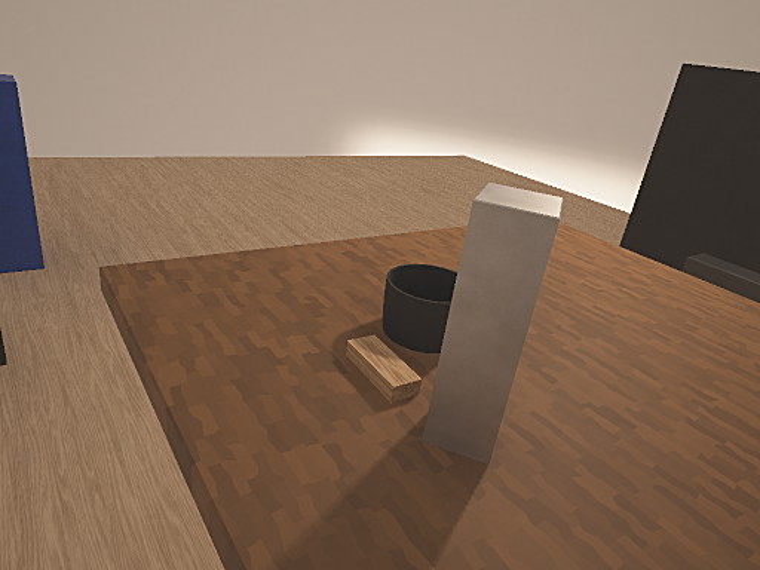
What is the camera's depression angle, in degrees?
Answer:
25°
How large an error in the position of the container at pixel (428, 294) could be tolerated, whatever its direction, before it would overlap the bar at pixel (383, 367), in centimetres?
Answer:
2 cm
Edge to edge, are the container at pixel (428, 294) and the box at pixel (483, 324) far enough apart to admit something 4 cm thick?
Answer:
yes
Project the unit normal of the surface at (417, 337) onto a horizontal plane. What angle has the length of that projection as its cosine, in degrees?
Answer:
6°
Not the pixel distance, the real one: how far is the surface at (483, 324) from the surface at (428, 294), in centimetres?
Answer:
21 cm
